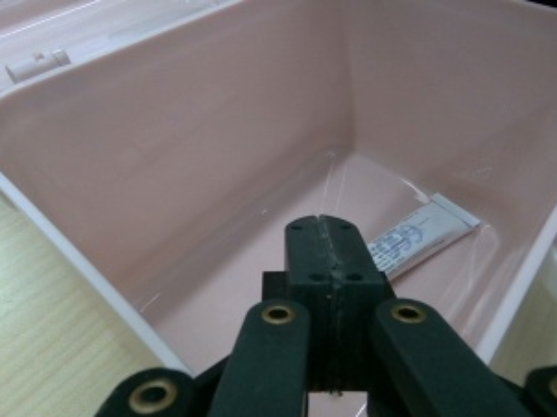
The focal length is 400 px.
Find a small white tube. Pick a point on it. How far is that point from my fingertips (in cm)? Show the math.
Where the fingertips would meet: pixel (319, 247), depth: about 11.4 cm
Small white tube: pixel (421, 238), depth: about 25.0 cm
Forward = object depth - fingertip depth = 25.0 - 11.4 = 13.6 cm
Right of the fingertips: about 7.5 cm
Down from the fingertips: about 0.3 cm
Straight-line distance = sqrt(forward^2 + right^2 + down^2) = sqrt(13.6^2 + 7.5^2 + 0.3^2) = 15.5 cm
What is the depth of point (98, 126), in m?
0.172
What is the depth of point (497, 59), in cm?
20.7
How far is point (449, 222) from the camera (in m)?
0.260
